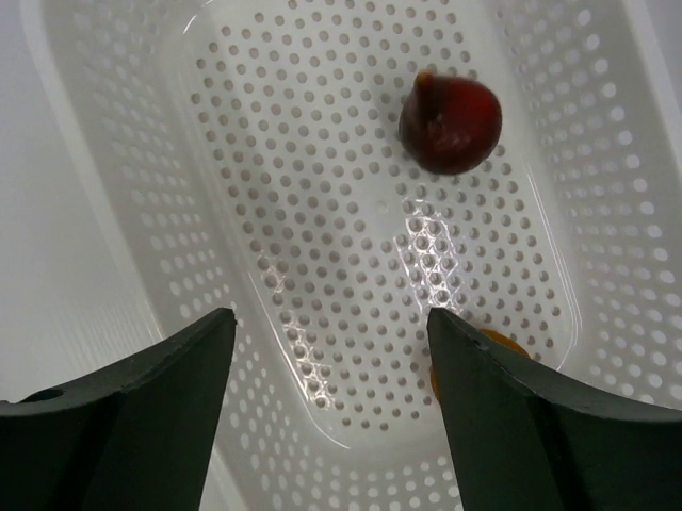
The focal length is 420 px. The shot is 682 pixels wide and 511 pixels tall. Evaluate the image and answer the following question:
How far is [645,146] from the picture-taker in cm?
18.3

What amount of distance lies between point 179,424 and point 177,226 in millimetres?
138

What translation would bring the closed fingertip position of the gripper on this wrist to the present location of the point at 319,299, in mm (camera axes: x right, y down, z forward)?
(-10, 5, 110)

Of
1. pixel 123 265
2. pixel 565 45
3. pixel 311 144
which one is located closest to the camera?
pixel 123 265

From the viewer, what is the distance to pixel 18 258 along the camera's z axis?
258mm

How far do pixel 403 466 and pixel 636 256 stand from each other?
0.18m

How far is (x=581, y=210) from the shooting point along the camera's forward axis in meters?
0.23

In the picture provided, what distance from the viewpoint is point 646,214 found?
19.6 cm

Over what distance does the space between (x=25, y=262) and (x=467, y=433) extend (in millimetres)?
279

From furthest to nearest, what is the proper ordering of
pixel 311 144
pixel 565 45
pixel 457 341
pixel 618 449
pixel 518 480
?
pixel 311 144, pixel 565 45, pixel 457 341, pixel 518 480, pixel 618 449

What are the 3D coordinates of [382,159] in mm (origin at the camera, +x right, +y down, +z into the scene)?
(25, -60, 253)

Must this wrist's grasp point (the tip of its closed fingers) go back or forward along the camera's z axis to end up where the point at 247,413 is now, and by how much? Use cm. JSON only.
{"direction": "forward", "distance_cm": 6.5}

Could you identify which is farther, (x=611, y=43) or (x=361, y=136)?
(x=361, y=136)

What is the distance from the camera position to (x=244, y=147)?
0.25 m

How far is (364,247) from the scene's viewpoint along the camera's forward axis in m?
0.26

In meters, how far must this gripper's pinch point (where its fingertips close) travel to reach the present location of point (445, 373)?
0.04

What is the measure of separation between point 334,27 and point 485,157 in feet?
0.39

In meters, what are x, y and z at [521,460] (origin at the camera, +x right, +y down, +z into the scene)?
(0.033, 0.037, 0.076)

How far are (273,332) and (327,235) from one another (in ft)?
0.23

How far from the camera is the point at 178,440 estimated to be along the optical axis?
9.7 centimetres

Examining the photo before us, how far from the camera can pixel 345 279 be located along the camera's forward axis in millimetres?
258

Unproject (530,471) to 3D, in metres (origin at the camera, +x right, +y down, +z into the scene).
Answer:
(0.034, 0.038, 0.073)

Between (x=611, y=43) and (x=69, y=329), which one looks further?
(x=69, y=329)

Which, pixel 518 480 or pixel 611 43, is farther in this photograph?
pixel 611 43

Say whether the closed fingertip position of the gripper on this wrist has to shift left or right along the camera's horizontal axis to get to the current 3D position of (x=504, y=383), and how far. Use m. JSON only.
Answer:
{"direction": "right", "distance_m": 0.037}

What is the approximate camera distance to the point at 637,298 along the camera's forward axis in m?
0.22

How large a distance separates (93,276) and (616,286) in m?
0.31
